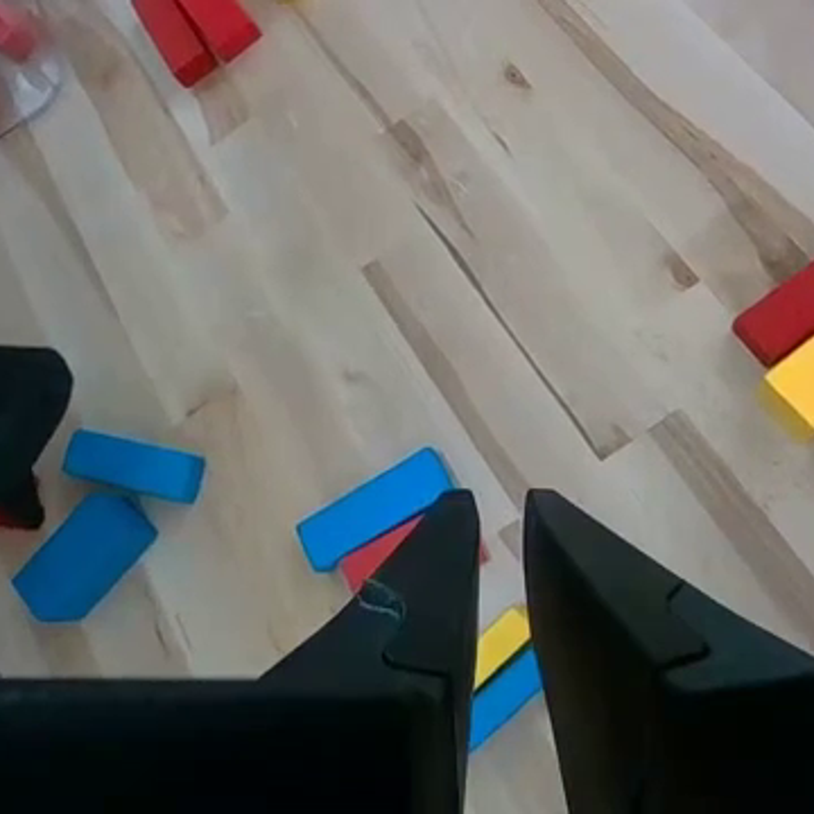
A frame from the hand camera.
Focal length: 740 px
Q: If the blue brick at (154,471) and the blue rectangular block at (399,494) were packed in a box in reverse order from how the photo shows them, which side would the blue brick at (154,471) be on, right or left?
A: right
Q: If the blue rectangular block at (399,494) is tapped gently on its right side as the camera sees it, so it shifts a bit, are the blue brick at (154,471) and the blue rectangular block at (399,494) closer together or further apart afterwards?
A: closer together
